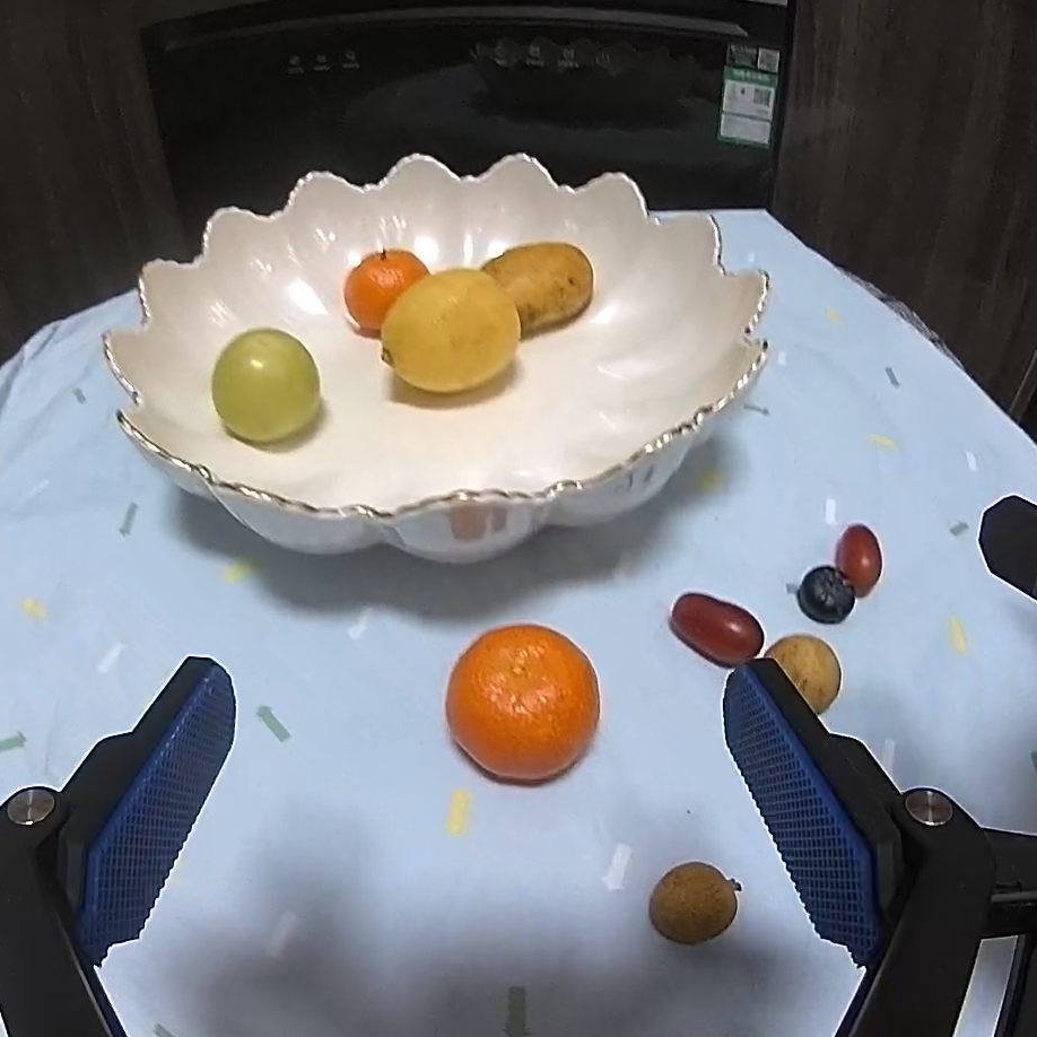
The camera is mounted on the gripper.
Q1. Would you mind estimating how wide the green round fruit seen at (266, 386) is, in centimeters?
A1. About 4.6 centimeters across.

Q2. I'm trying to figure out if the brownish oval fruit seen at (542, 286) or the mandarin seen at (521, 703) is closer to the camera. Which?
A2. the mandarin

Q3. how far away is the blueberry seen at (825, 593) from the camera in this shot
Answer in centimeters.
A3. I'd say 22.5 centimeters.

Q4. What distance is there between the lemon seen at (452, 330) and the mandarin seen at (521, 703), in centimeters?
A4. Looks like 16.2 centimeters.

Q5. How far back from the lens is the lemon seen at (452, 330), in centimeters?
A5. It's 28.4 centimeters away.

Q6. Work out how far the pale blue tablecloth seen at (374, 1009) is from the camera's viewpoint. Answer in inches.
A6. The depth is 5.6 inches.

